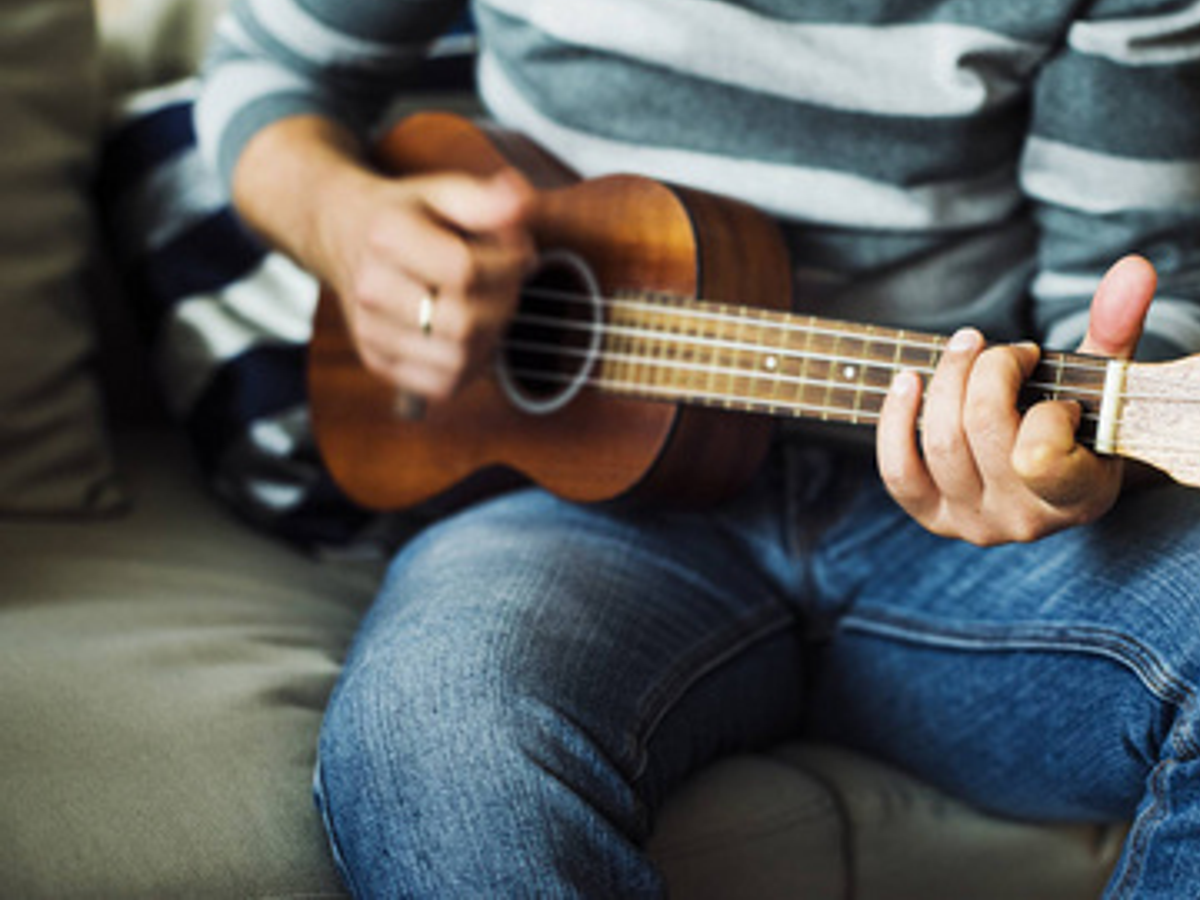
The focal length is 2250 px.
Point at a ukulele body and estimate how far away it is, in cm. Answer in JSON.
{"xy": [558, 411], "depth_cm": 104.6}
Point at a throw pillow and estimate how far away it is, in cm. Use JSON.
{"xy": [235, 311], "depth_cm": 123.4}
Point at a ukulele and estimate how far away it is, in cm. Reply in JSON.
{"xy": [731, 345], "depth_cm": 98.3}
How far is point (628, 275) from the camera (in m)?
1.031
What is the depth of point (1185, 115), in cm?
103.8
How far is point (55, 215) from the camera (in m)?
1.186
